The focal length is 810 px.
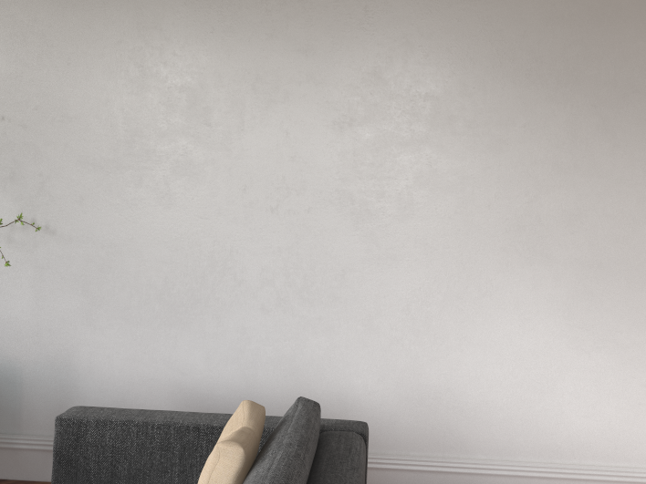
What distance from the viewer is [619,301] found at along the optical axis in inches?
162

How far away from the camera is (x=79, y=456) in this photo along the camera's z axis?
3.22 metres

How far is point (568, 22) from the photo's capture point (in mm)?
4088

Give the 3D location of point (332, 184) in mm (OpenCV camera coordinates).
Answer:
(51, -299, 4208)

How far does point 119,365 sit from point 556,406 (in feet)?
7.55

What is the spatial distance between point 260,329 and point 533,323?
1.42 metres

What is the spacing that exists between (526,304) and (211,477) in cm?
224

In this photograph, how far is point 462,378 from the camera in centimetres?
419

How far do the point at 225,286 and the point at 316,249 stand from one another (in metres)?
0.52

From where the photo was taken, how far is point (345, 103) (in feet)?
13.7

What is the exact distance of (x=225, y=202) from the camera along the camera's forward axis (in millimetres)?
4254

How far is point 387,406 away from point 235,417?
1.62 metres

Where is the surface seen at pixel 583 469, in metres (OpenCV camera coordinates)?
(1.35, 1.18, 4.15)

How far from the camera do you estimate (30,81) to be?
14.1 feet

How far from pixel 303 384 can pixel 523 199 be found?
58.9 inches

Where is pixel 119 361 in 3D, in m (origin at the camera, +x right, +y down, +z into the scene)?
(-1.08, 0.63, 4.33)

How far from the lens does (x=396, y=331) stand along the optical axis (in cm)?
421

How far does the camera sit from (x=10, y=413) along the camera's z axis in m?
4.38
